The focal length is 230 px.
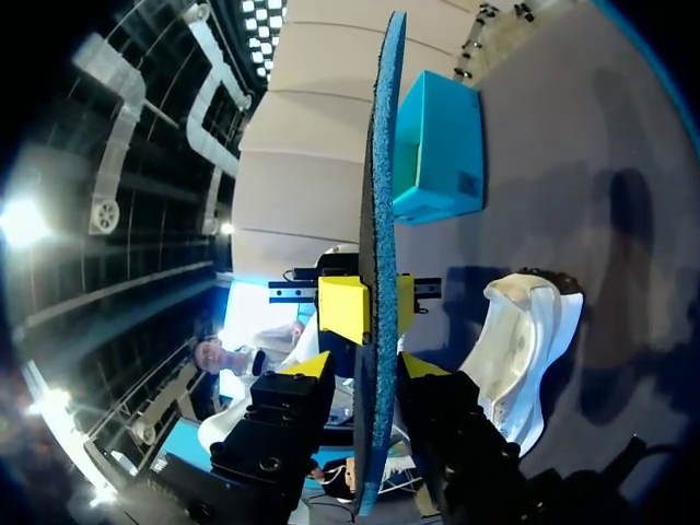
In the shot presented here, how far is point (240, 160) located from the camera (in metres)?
1.55

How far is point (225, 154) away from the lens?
16.219 ft

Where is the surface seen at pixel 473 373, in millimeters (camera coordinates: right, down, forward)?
(126, 123, 231)

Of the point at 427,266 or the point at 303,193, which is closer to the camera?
the point at 427,266

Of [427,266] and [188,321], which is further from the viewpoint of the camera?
[188,321]

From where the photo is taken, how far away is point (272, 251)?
1.89 metres

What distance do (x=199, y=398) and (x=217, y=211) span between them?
544.9cm

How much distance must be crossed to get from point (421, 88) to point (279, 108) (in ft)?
5.96

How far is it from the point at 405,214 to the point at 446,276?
0.631 ft

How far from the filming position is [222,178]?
522.6cm

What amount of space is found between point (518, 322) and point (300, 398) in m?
0.27

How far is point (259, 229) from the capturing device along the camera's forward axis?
5.915 feet

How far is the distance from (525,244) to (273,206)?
1.84 meters

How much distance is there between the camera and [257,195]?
1.69 meters

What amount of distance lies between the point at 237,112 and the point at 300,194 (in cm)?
561.0

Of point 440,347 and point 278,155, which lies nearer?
point 440,347

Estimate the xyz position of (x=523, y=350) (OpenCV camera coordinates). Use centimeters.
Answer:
(19.5, 10.1, 22.4)

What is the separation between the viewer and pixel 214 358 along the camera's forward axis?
1.03 metres

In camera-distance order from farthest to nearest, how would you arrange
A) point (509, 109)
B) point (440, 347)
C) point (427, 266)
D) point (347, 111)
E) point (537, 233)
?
point (347, 111) → point (427, 266) → point (440, 347) → point (509, 109) → point (537, 233)

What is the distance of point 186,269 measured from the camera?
4.63m

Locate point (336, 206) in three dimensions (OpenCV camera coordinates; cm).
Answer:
(-24.0, -50.9, 181.2)

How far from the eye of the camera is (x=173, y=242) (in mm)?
4074

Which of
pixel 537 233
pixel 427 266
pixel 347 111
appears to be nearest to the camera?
pixel 537 233
